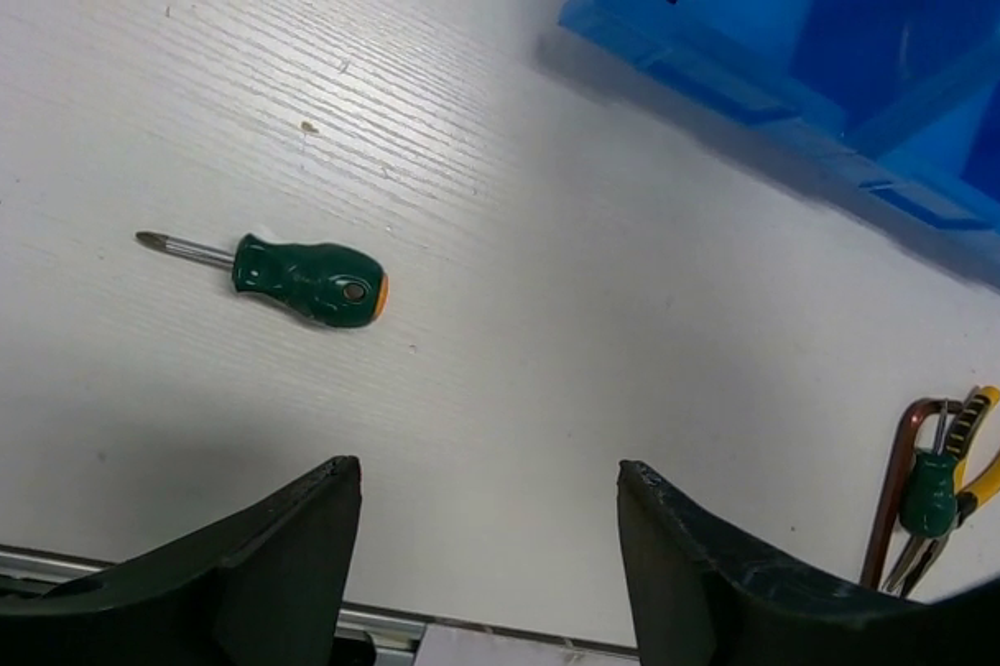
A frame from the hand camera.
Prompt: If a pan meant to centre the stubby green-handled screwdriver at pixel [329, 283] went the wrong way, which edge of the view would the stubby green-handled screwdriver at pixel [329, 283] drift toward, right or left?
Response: left

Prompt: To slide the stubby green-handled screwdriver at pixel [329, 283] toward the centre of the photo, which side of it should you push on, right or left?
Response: left

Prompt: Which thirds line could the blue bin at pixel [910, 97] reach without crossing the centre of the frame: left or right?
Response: right

